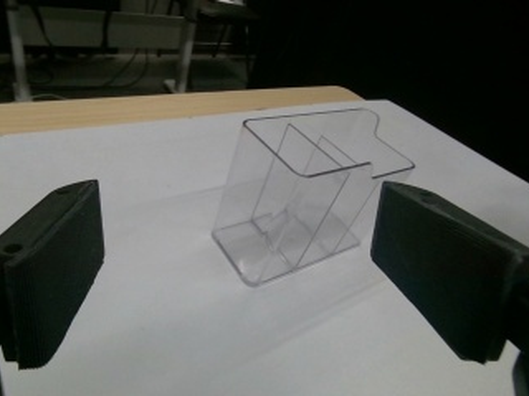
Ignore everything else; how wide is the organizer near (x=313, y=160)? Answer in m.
Something like 0.145 meters.
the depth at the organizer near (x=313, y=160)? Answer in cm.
Depth: 23.7 centimeters.
